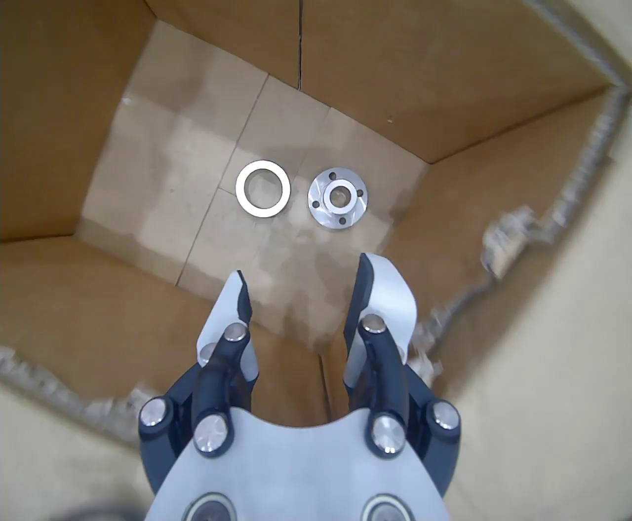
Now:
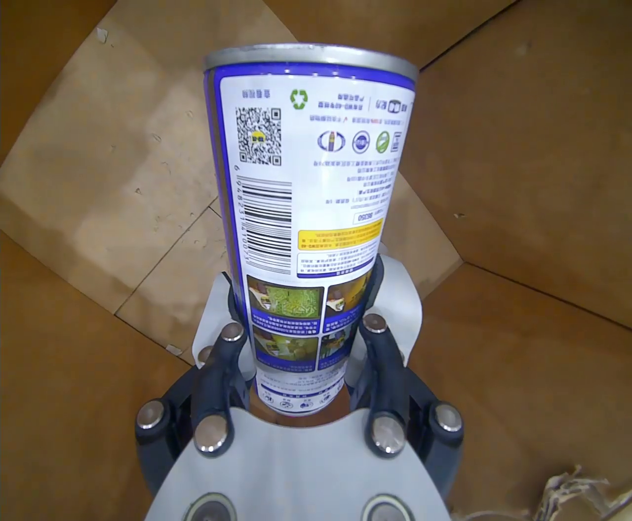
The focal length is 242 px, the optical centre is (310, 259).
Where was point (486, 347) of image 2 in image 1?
[448, 209]
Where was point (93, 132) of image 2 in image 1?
[136, 162]
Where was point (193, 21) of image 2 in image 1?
[177, 74]
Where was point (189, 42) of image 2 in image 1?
[178, 87]
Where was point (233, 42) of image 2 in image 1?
[204, 77]
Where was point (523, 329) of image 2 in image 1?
[469, 181]
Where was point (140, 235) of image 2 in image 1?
[180, 220]
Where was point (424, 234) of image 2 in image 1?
[385, 157]
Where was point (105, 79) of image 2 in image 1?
[136, 127]
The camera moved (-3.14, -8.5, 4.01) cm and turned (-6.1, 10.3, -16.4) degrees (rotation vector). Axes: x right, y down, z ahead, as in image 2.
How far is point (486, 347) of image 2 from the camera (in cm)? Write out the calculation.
In image 1: (448, 209)
Lens distortion: small
With the camera's turn undone = (448, 209) rotated by (6.1, -10.3, 16.4) degrees = (409, 220)
Shift in y = 220 - 347 = -127 px
Pixels from centre = 220 - 259 = -39 px
Depth = (focal length × move down - pixels from centre × move ahead) / shift = (242 × (-8.5) - (-39) × 4.01) / (-127) = (-2057 - (-156.39)) / (-127) = -1900.61 / (-127) = 15.0 cm
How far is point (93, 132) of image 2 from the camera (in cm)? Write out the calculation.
In image 1: (136, 162)
Lens distortion: too large to triangulate
Estimated depth ≈ 14.0 cm
